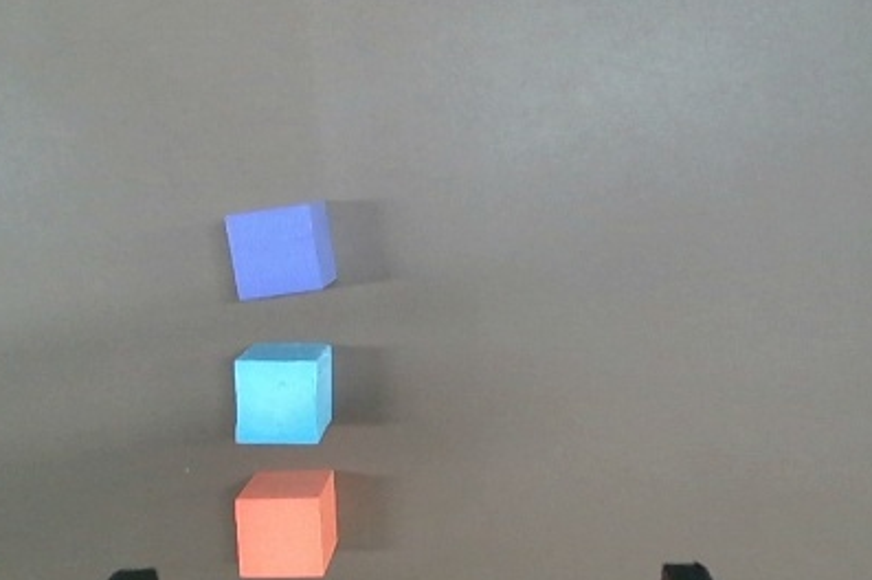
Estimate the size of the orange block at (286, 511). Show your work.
Real size ~ 7.9 cm
Edge pixels: (286, 471), (286, 576)
Apparent size = 576 - 471 = 105 px
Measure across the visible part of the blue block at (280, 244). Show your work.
Real size ~ 6.0 cm
Edge pixels: (275, 207), (287, 292)
Apparent size = sqrt((287 - 275)**2 + (292 - 207)**2) = 86 px
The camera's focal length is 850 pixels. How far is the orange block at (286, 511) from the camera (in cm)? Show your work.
Distance from the camera = focal length * real size / apparent size = 850 * 7.9 / 105 = 64.0 cm
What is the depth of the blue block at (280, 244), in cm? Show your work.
Distance from the camera = focal length * real size / apparent size = 850 * 6.0 / 86 = 59.3 cm
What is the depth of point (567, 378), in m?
0.658
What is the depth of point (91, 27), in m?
0.631
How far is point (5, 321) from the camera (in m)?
0.665
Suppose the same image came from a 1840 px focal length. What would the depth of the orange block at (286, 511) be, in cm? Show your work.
Distance from the camera = focal length * real size / apparent size = 1840 * 7.9 / 105 = 138.4 cm
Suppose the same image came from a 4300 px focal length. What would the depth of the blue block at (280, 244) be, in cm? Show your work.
Distance from the camera = focal length * real size / apparent size = 4300 * 6.0 / 86 = 300.0 cm
